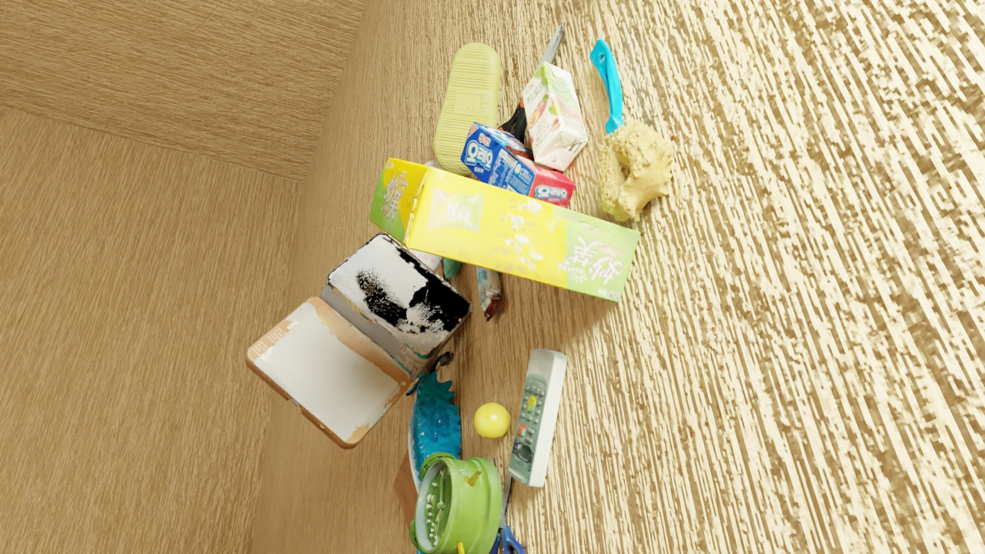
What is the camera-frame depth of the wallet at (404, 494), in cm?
101.4
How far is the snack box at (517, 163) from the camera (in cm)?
83.9
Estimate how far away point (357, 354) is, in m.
0.879
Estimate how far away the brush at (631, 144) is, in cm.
67.5
